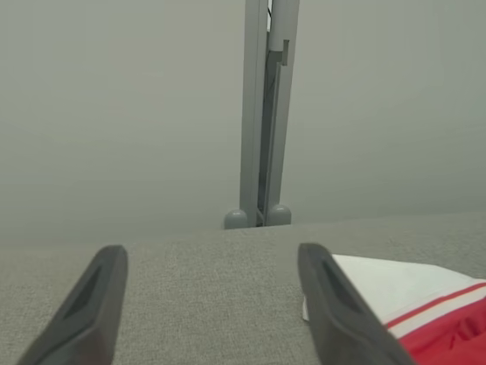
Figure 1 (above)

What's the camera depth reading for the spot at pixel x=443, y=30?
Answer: 26.1 inches
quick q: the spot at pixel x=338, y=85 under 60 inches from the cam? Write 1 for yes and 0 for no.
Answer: 1
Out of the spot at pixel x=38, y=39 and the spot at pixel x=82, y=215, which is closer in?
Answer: the spot at pixel x=38, y=39
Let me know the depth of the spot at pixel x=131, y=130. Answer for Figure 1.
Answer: 25.1 inches
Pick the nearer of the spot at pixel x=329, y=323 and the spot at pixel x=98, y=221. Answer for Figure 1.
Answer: the spot at pixel x=329, y=323
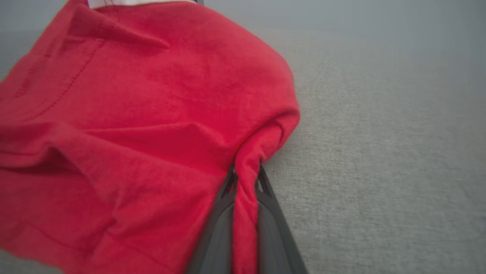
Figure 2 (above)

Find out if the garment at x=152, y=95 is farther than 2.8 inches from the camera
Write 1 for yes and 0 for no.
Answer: 1
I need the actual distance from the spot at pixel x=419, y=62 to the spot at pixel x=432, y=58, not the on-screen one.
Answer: 1.4 inches
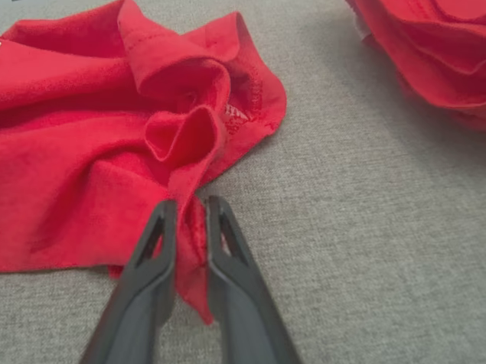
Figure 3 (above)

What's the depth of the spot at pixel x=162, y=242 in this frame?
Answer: 3.4 inches
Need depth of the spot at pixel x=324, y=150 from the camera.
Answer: 6.9 inches
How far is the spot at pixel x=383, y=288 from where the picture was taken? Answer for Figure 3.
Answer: 5.4 inches
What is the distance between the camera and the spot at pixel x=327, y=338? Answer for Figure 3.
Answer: 5.0 inches
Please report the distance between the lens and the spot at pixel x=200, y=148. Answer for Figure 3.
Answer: 4.8 inches
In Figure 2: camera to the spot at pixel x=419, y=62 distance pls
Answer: 8.0 inches
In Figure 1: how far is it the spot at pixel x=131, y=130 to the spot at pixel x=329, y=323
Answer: 23.4 inches
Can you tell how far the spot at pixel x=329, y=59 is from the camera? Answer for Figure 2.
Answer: 7.8 inches
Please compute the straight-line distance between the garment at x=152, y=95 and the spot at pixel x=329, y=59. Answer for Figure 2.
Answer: 7.2 inches
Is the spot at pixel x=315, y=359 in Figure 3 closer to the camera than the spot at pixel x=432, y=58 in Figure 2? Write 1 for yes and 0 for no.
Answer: 1
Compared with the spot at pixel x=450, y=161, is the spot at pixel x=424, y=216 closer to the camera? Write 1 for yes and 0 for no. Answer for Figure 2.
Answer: 1
